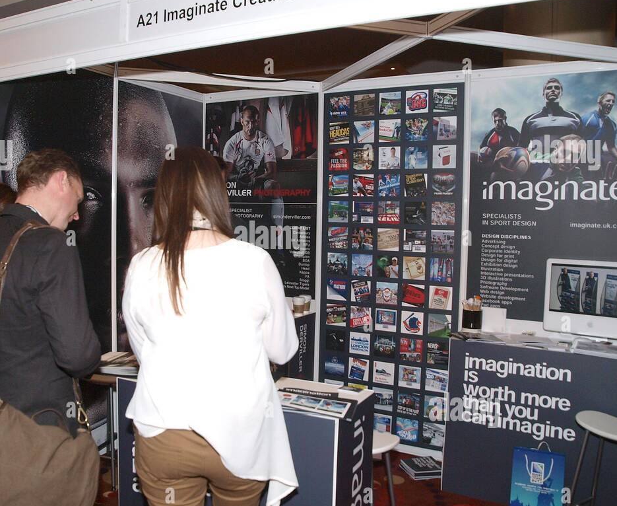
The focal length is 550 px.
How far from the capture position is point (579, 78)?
11.8ft

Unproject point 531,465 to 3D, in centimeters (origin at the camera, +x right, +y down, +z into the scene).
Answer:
(128, 122, 323)

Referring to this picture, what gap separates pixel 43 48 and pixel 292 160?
2325mm

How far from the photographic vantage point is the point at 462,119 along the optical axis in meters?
3.91

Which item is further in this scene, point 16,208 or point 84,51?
point 84,51

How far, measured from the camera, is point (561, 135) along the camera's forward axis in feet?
11.9

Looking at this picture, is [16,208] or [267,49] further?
[267,49]

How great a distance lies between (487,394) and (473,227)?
3.79ft

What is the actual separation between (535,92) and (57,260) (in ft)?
10.7

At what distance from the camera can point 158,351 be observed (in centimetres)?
148

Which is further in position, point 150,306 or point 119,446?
point 119,446

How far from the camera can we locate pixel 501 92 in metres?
3.80

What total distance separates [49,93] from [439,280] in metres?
2.97

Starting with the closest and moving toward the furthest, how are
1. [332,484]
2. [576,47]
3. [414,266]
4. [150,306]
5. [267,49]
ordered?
[150,306]
[332,484]
[576,47]
[414,266]
[267,49]

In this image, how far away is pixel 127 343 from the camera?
404cm

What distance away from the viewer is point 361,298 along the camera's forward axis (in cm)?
428

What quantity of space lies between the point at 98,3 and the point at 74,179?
90 cm

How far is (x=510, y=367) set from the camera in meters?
3.34

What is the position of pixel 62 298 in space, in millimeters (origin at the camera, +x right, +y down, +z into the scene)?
(-694, 129, 1504)

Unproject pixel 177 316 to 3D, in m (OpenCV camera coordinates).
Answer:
(-0.35, 0.17, 1.45)

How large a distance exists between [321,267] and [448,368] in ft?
4.23

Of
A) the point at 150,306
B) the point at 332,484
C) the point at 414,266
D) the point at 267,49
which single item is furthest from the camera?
the point at 267,49

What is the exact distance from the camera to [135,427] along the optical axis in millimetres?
1538
